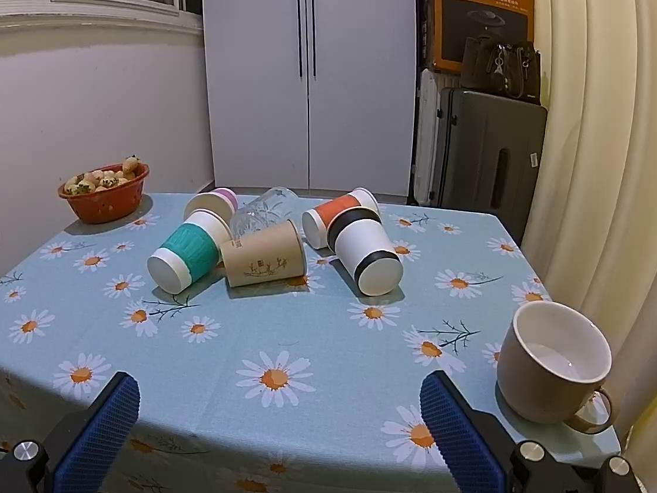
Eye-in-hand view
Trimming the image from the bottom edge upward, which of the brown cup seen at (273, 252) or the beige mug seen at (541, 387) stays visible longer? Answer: The brown cup.
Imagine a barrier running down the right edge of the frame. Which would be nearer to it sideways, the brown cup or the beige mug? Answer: The beige mug.
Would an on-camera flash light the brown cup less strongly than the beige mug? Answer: Yes.
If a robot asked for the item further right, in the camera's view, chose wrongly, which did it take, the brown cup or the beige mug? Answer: The brown cup.
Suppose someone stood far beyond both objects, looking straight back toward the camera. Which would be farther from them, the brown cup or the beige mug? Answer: The beige mug.
